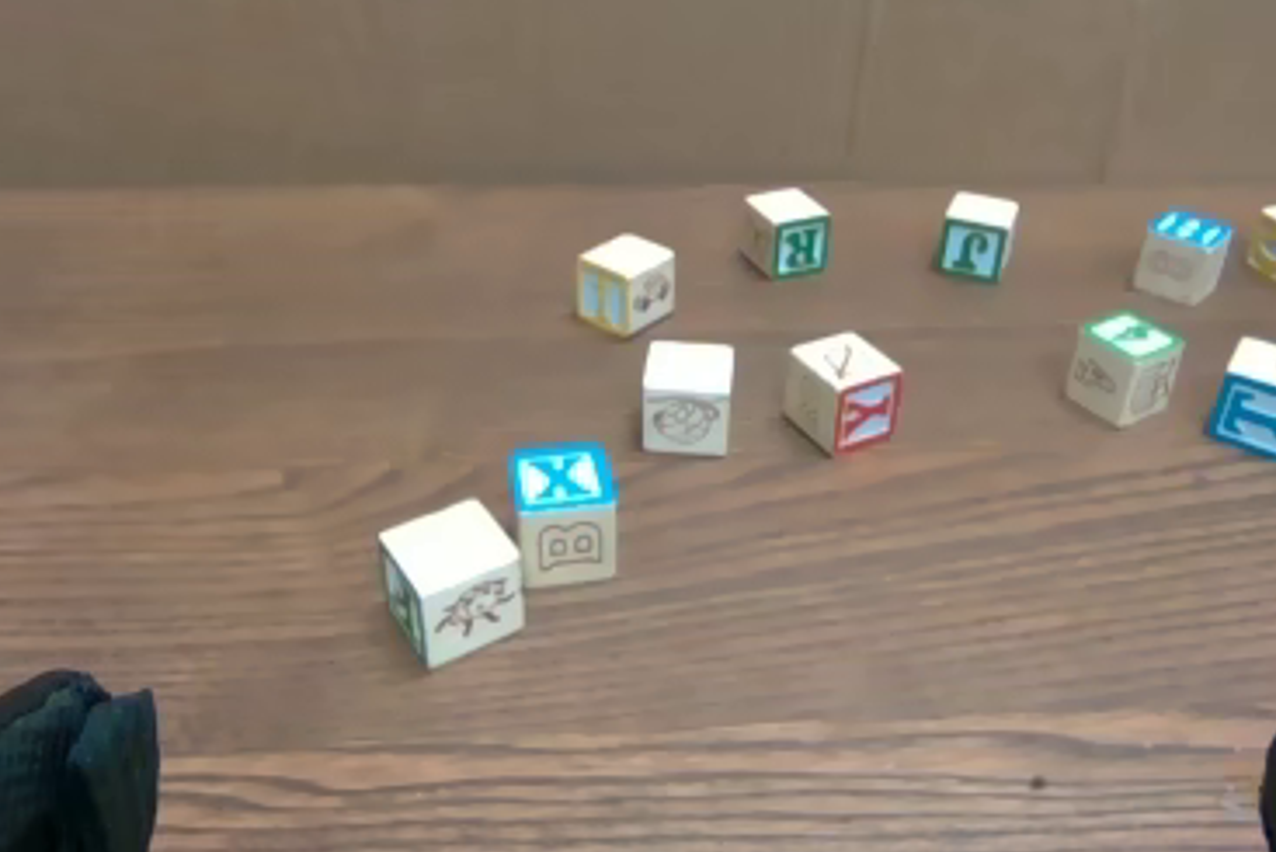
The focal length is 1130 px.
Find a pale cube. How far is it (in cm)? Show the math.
Pixel: (843, 384)
Endpoints: (844, 335), (844, 453)
Size in the image = 453 − 335 = 118 px
True size ≈ 4.3 cm
Distance from the camera = focal length × true size ÷ size in the image = 1130 × 4.3 ÷ 118 = 41.2 cm
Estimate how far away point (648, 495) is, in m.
0.387
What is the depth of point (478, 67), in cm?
59.4
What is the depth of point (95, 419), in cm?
41.7
